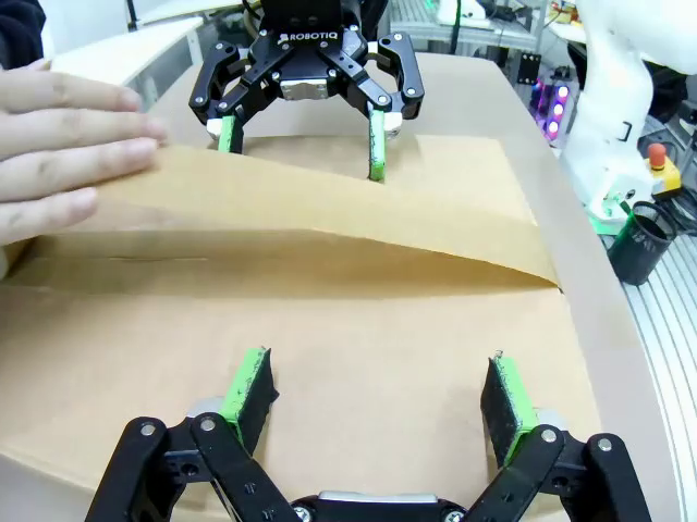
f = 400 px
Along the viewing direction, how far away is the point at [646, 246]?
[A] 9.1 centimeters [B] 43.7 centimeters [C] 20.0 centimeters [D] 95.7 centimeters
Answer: B
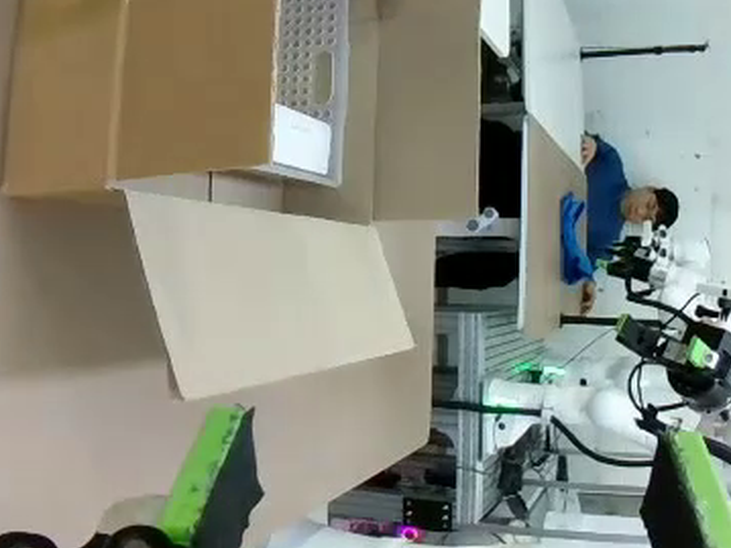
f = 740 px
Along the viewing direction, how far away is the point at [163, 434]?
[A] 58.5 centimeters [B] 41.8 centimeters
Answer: A
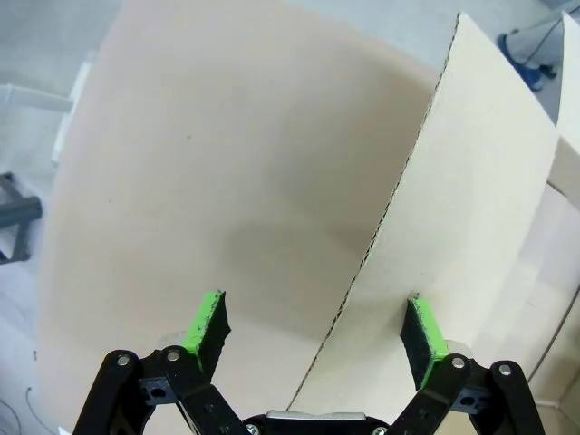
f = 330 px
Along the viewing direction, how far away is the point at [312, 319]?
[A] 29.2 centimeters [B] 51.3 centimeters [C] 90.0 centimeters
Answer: A
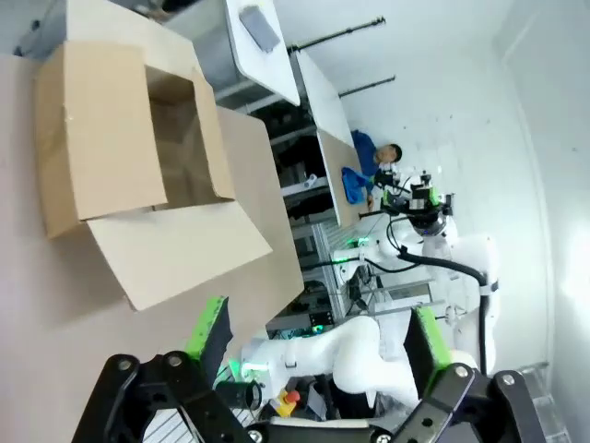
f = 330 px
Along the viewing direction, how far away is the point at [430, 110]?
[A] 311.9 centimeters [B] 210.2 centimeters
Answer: A
